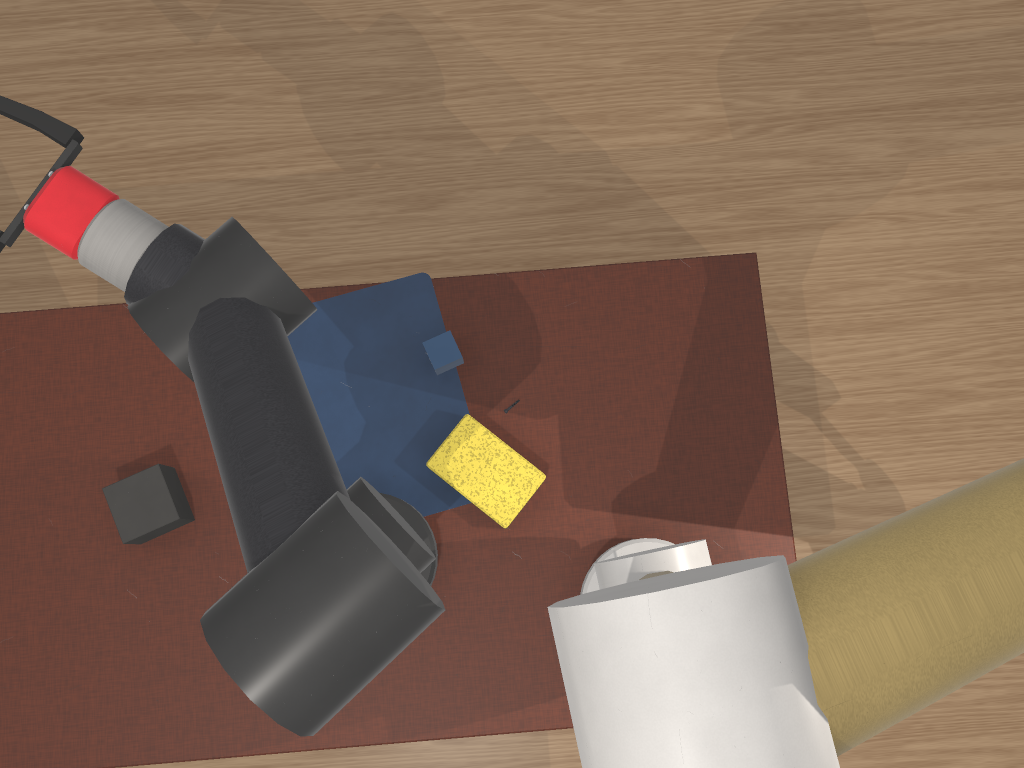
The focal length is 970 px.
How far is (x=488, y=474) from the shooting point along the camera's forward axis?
1041 millimetres

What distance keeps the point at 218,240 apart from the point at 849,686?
600mm

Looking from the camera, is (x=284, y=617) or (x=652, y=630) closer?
(x=652, y=630)

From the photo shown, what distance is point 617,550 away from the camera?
102.2cm

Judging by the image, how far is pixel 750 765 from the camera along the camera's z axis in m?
0.373

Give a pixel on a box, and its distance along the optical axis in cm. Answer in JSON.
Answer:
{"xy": [148, 504], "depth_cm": 101.4}

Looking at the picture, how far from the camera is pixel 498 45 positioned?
1.834m

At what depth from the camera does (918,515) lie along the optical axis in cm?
47.6

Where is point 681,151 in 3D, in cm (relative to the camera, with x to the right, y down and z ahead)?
(31.5, -43.2, 179.8)

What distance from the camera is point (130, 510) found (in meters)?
1.013

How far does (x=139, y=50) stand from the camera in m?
1.834

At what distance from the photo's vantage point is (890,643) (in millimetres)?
418

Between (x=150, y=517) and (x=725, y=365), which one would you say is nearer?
(x=150, y=517)

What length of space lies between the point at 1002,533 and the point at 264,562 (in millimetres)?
421

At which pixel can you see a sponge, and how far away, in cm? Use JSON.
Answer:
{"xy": [486, 471], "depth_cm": 104.2}

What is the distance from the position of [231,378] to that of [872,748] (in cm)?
135.5

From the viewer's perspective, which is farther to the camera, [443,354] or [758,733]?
[443,354]

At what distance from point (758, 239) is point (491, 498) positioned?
3.126 ft

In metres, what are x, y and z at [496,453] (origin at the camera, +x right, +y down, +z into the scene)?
(-0.017, 0.075, 1.045)
